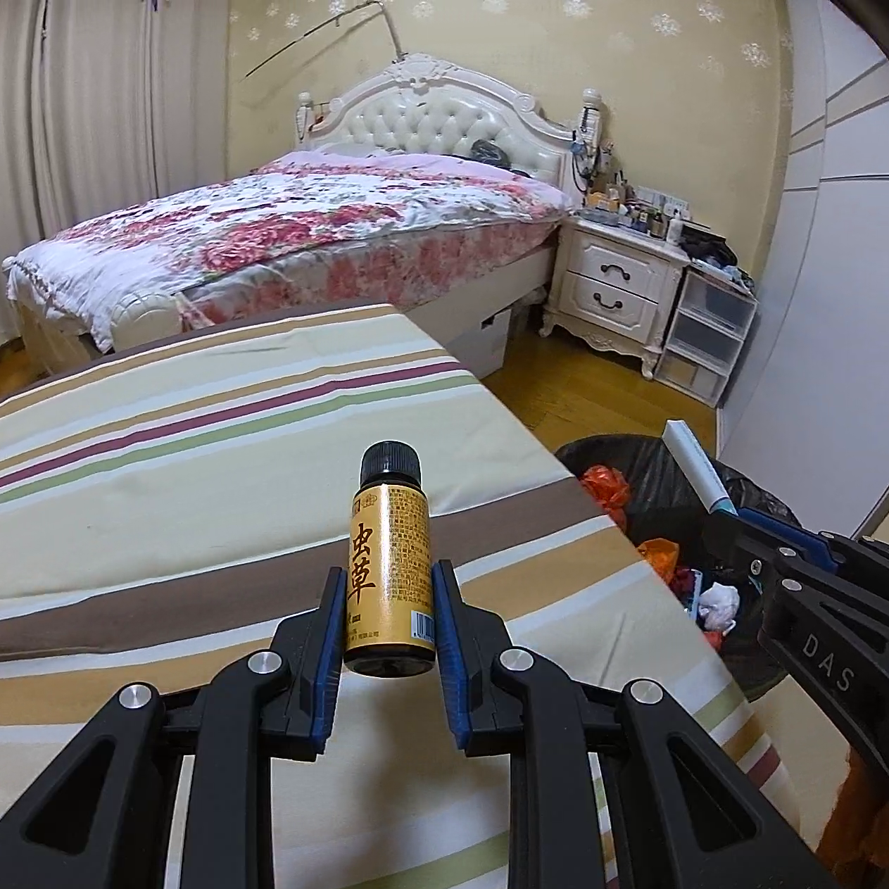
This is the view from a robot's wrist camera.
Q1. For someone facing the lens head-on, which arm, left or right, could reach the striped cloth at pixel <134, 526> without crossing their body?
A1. right

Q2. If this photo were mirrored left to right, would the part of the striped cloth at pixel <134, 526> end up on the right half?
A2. yes

